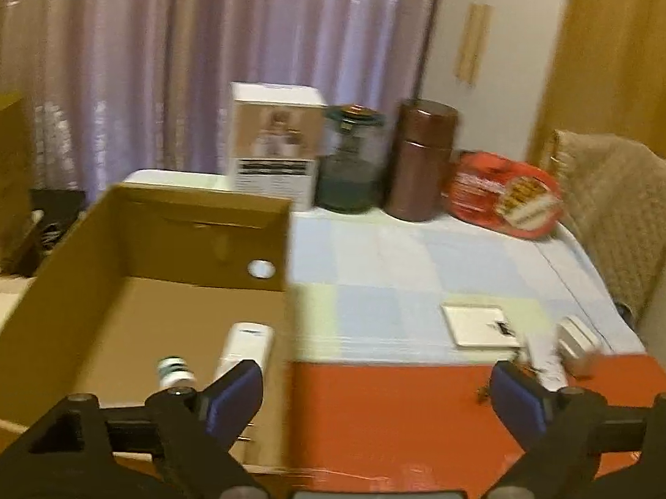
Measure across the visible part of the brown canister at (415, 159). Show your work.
Actual span: about 9.4 cm
Opposite edges: (394, 156), (449, 166)
Span in pixels = sqrt((449 - 394)^2 + (166 - 156)^2) = 56 px
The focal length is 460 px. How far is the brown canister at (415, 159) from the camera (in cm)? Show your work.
Distance from the camera = focal length * actual span / span in pixels = 460 * 9.4 / 56 = 77.2 cm
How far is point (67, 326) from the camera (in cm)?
34.6
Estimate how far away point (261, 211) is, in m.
0.484
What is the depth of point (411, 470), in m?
0.369
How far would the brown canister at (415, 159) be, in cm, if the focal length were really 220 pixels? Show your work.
Distance from the camera = focal length * actual span / span in pixels = 220 * 9.4 / 56 = 36.9 cm
